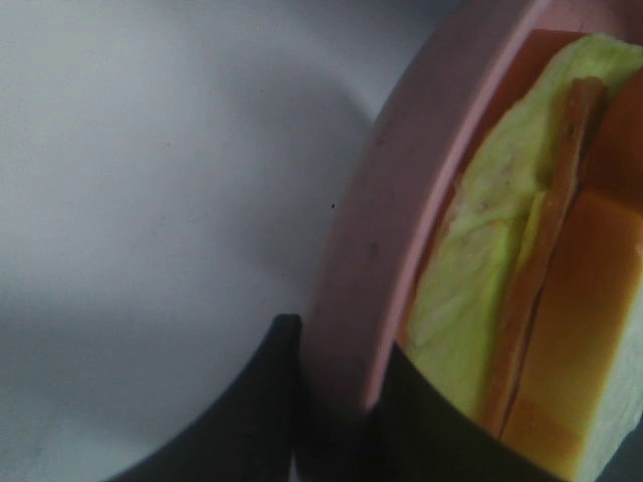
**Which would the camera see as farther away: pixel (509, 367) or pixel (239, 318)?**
Pixel (239, 318)

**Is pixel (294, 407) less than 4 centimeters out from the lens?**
No

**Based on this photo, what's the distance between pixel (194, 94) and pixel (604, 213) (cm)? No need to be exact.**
17 centimeters

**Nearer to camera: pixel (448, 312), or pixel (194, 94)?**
Pixel (448, 312)

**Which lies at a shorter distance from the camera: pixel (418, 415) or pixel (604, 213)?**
Pixel (418, 415)

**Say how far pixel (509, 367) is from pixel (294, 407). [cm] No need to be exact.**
6 centimeters

